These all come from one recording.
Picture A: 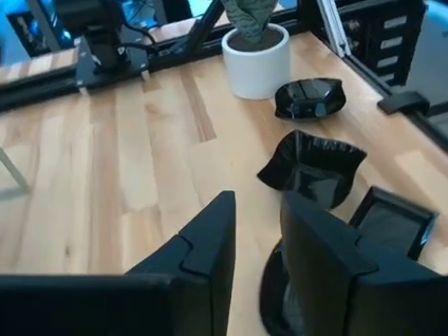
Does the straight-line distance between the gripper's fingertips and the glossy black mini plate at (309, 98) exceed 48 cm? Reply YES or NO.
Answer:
NO.
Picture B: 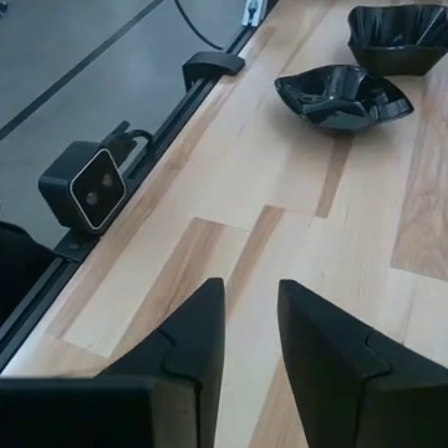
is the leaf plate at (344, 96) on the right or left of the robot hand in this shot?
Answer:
right
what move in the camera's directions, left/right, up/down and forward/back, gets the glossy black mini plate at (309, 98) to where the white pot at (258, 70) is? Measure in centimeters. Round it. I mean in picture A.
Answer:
left: 6, up: 4, forward: 4
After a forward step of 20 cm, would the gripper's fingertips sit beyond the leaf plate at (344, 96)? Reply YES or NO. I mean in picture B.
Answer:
NO.
